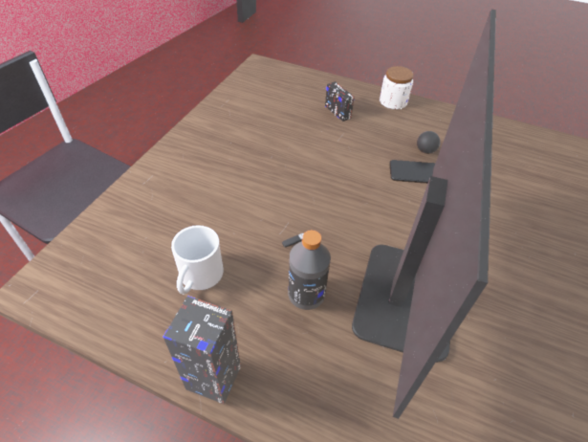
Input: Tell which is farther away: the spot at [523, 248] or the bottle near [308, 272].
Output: The spot at [523, 248].
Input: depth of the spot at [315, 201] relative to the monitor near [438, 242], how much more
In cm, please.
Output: ~41 centimetres.
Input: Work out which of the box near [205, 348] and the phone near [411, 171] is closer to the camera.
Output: The box.
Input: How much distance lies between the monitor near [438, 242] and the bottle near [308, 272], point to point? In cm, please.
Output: ~22 centimetres.
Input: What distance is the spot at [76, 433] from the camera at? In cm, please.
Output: ~149 centimetres.
